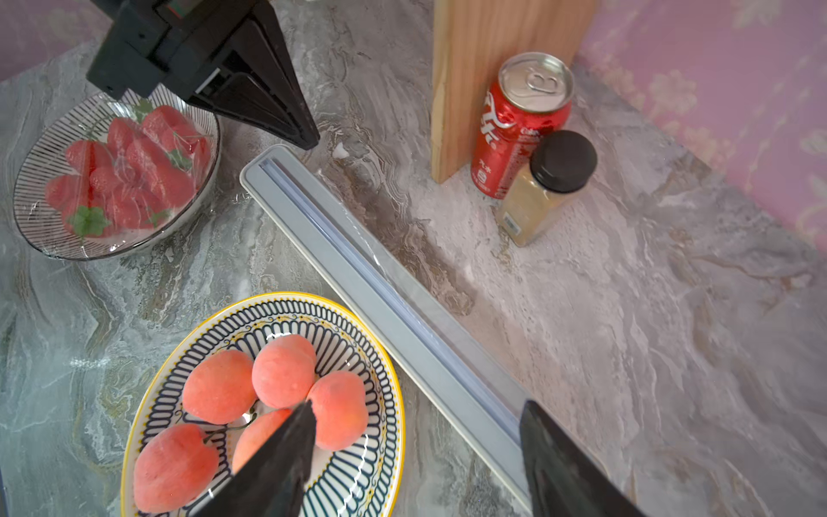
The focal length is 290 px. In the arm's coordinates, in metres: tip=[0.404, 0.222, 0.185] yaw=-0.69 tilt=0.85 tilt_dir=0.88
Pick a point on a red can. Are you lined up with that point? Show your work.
Red can: at (526, 108)
Going straight down, the gripper lands at: (414, 394)
Gap right in the image ≈ 0.077 m
Gap up in the image ≈ 0.179 m
Image right, in the arm's axes = (cos(yaw), sin(yaw)) = (cos(-0.69), sin(-0.69)) = (0.771, -0.637)
Image up, in the arm's axes = (-sin(yaw), cos(yaw)) = (0.637, 0.771)
Move = gap right * image right + gap up * image up = 0.077 * (0.771, -0.637) + 0.179 * (0.637, 0.771) = (0.173, 0.089) m
Goal = tip + move = (0.404, 0.222) + (0.173, 0.089) = (0.577, 0.311) m
Length of the move = sqrt(0.173^2 + 0.089^2) = 0.195 m
Lined up (within 0.02 m)? 0.195 >= 0.02, so no
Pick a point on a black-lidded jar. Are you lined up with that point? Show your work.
Black-lidded jar: at (555, 175)
Going straight down, the gripper lands at: (414, 394)
Gap right in the image ≈ 0.094 m
Gap up in the image ≈ 0.134 m
Image right, in the arm's axes = (cos(yaw), sin(yaw)) = (cos(-0.69), sin(-0.69)) = (0.771, -0.637)
Image up, in the arm's axes = (-sin(yaw), cos(yaw)) = (0.637, 0.771)
Move = gap right * image right + gap up * image up = 0.094 * (0.771, -0.637) + 0.134 * (0.637, 0.771) = (0.158, 0.043) m
Goal = tip + move = (0.404, 0.222) + (0.158, 0.043) = (0.562, 0.265) m
Length of the move = sqrt(0.158^2 + 0.043^2) = 0.164 m
Lined up (within 0.02 m)? 0.164 >= 0.02, so no
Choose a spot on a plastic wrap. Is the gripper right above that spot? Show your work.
Plastic wrap: at (116, 171)
Going straight down, the gripper lands at: (414, 394)
Gap right in the image ≈ -0.294 m
Gap up in the image ≈ 0.184 m
Image right, in the arm's axes = (cos(yaw), sin(yaw)) = (cos(-0.69), sin(-0.69)) = (0.771, -0.637)
Image up, in the arm's axes = (-sin(yaw), cos(yaw)) = (0.637, 0.771)
Move = gap right * image right + gap up * image up = -0.294 * (0.771, -0.637) + 0.184 * (0.637, 0.771) = (-0.109, 0.329) m
Goal = tip + move = (0.404, 0.222) + (-0.109, 0.329) = (0.295, 0.551) m
Length of the move = sqrt((-0.109)^2 + 0.329^2) = 0.347 m
Lined up (within 0.02 m)? 0.347 >= 0.02, so no
